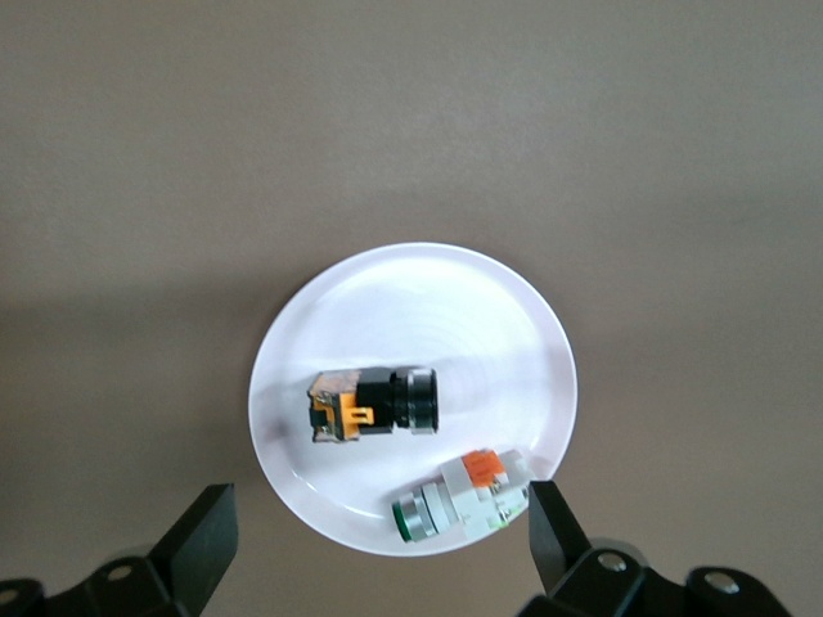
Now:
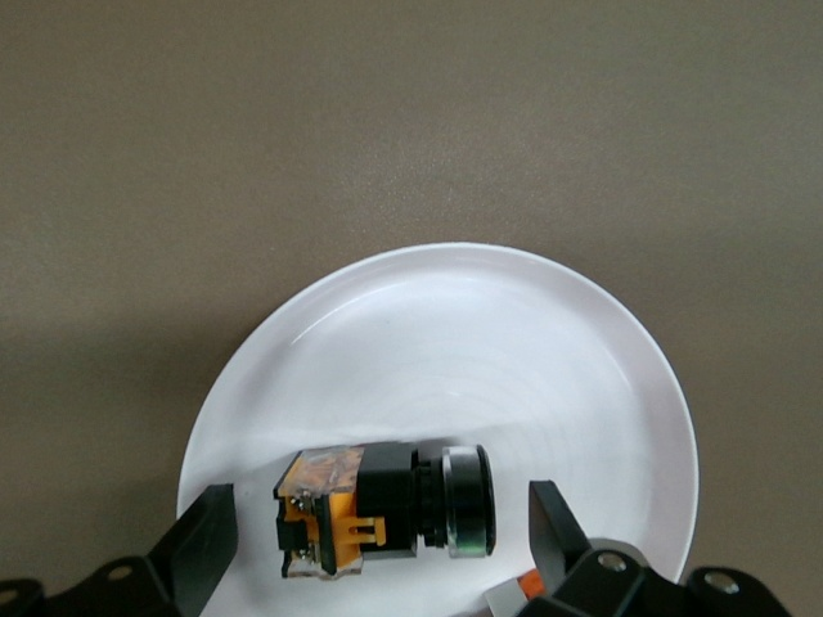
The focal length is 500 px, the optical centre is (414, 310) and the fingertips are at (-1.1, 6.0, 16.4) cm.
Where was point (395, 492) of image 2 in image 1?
[379, 394]
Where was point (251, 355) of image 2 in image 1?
[289, 313]
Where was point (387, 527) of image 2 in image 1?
[374, 414]
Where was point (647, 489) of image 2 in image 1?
[547, 401]
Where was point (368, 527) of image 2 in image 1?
[362, 413]
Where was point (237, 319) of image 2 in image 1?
[280, 288]
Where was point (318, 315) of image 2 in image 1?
[332, 286]
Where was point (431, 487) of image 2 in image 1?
[400, 392]
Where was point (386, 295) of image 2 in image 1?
[377, 273]
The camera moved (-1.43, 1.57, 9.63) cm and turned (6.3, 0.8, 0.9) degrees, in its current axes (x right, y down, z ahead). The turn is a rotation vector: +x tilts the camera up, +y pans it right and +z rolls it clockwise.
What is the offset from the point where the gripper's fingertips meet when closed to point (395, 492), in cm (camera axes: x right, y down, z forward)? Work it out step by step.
In image 1: (379, 394)
Lens distortion: small
Corrected for the turn = (379, 394) rotated by (-6.3, -0.8, -0.9) degrees = (373, 453)
Disparity in y = 453 - 492 = -39 px
Pixels from centre = 453 - 310 = 143 px
Depth = (focal length × move down - pixels from centre × move ahead) / disparity = (500 × 1.57 - 143 × 9.63) / (-39) = (785 - 1377.09) / (-39) = -592.09 / (-39) = 15.2 cm
Right of the camera = (x - centre x) × depth / focal length = (395 - 414) × 15.2 / 500 = -0.6 cm
Down from the camera = (y - centre y) × depth / focal length = (492 - 310) × 15.2 / 500 = 5.5 cm
Offset = (right, down, depth) - fingertips = (-0.6, 5.5, 15.2) - (-1.1, 6.0, 16.4) = (0.5, -0.5, -1.2) cm
Would closing now pinch that exact spot? yes
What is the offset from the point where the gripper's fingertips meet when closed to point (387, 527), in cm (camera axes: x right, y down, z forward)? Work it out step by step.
In image 1: (374, 414)
Lens distortion: small
Corrected for the turn = (374, 414) rotated by (-6.3, -0.8, -0.9) degrees = (368, 474)
Disparity in y = 474 - 527 = -53 px
Pixels from centre = 474 - 310 = 164 px
Depth = (focal length × move down - pixels from centre × move ahead) / disparity = (500 × 1.57 - 164 × 9.63) / (-53) = (785 - 1579.32) / (-53) = -794.32 / (-53) = 15.0 cm
Right of the camera = (x - centre x) × depth / focal length = (387 - 414) × 15.0 / 500 = -0.8 cm
Down from the camera = (y - centre y) × depth / focal length = (527 - 310) × 15.0 / 500 = 6.5 cm
Offset = (right, down, depth) - fingertips = (-0.8, 6.5, 15.0) - (-1.1, 6.0, 16.4) = (0.3, 0.5, -1.4) cm
Would closing now pinch that exact spot? yes
